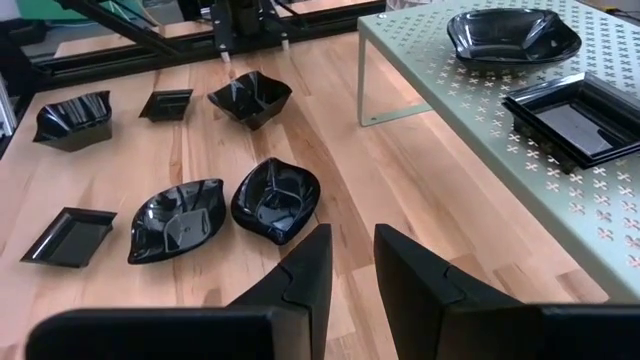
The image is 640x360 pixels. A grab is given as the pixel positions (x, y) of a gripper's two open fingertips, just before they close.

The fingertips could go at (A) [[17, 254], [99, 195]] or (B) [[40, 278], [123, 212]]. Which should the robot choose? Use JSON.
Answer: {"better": "B", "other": "slips"}

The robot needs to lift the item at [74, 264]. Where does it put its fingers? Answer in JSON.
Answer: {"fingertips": [[53, 278], [105, 209]]}

